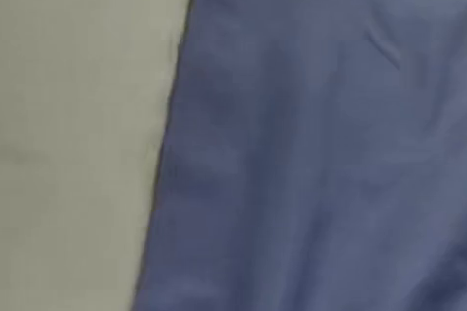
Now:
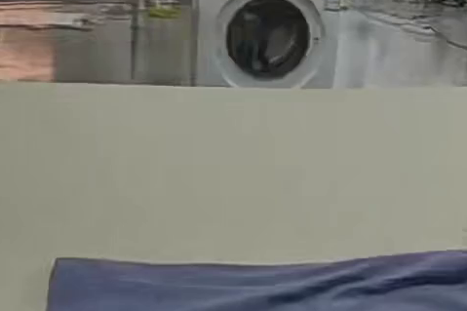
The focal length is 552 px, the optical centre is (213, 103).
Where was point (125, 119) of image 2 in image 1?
out of view
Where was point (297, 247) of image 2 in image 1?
out of view
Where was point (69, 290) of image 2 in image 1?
out of view
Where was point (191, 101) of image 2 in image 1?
out of view
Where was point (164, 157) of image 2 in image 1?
out of view
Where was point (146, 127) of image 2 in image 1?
out of view
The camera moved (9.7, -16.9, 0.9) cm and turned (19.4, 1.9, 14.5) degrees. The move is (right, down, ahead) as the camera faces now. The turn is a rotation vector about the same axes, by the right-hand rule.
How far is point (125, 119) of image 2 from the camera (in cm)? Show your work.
Same point in image 1: out of view, so can't triangulate
Estimated depth ≈ 92.3 cm
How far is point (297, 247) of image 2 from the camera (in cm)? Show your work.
Same point in image 1: out of view, so can't triangulate
Estimated depth ≈ 56.4 cm
